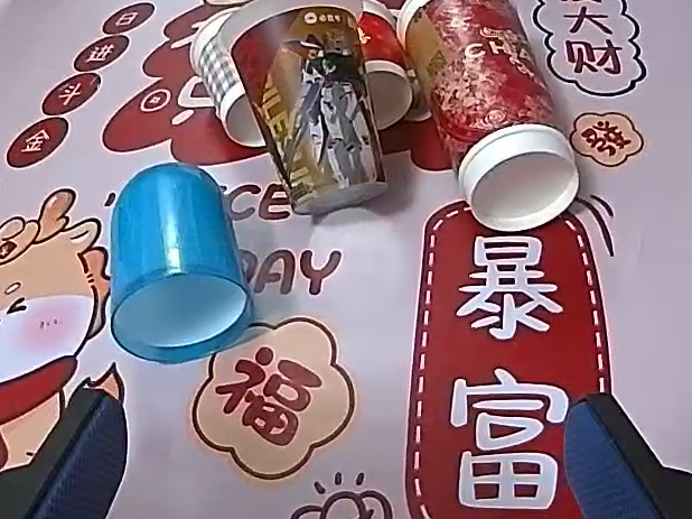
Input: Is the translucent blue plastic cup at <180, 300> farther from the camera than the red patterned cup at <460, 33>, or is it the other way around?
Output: The red patterned cup.
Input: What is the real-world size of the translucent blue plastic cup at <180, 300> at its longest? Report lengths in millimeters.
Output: ~109 millimeters.
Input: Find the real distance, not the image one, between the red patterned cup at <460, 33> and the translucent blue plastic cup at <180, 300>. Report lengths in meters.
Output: ~0.227 meters.
